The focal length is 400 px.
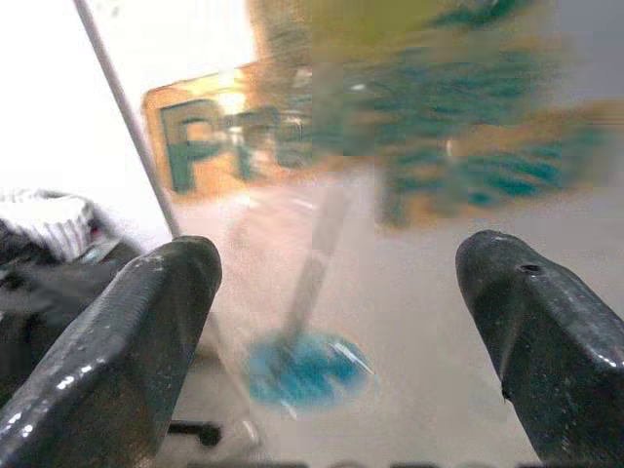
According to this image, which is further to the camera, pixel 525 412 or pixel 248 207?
pixel 248 207

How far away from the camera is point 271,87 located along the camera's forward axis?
274 mm

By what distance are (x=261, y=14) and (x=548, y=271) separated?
242 millimetres

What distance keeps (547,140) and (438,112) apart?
72mm

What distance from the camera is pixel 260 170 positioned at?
0.310 m

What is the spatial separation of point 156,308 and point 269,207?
26.2cm

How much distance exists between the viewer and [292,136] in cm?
29.0

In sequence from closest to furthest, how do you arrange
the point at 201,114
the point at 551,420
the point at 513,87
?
the point at 551,420 < the point at 513,87 < the point at 201,114

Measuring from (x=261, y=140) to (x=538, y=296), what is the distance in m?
0.254

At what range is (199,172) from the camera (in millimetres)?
326

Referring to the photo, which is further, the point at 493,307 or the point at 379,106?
the point at 379,106

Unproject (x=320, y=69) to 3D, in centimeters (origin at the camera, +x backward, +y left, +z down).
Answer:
(-26.0, -0.4, -10.8)

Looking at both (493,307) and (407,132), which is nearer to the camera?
(493,307)

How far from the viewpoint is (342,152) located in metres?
0.288

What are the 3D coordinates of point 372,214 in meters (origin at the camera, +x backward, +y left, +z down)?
(-0.309, -0.045, -0.015)

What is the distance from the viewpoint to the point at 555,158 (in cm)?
26.0

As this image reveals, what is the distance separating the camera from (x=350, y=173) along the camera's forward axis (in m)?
0.295

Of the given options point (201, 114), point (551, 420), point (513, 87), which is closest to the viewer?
point (551, 420)

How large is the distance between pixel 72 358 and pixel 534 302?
0.075 meters

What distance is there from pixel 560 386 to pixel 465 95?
0.222 meters

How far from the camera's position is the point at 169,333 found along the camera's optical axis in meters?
0.073

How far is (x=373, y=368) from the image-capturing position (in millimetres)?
405

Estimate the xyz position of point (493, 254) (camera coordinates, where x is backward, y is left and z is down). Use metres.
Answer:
(-0.088, -0.040, 0.005)
